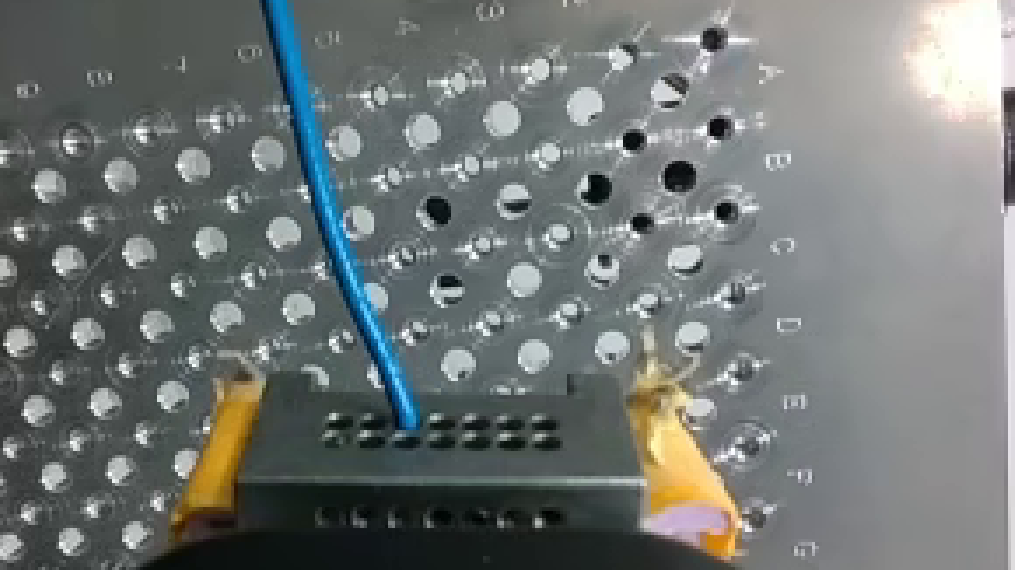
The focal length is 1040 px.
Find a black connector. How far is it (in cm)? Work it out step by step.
Pixel: (435, 484)
Edge pixels: (240, 449), (635, 453)
Span in the image = √((635 − 240)² + (453 − 449)²) = 395 px
Real span ≈ 4.4 cm
Distance = focal length × real span / span in the image = 1040 × 4.4 / 395 = 11.6 cm
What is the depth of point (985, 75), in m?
0.240
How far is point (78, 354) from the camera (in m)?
0.291
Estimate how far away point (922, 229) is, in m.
0.251
